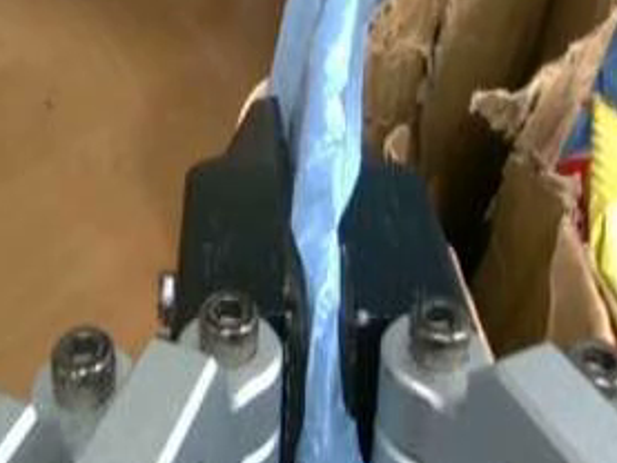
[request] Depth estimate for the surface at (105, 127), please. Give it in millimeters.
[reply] 1055 millimeters
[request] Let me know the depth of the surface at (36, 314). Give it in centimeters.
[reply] 92 centimeters
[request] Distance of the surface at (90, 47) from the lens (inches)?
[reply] 43 inches
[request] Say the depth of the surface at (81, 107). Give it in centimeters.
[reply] 105 centimeters
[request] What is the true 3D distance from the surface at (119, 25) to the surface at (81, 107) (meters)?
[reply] 0.14 meters
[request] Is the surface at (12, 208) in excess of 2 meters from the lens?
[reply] No
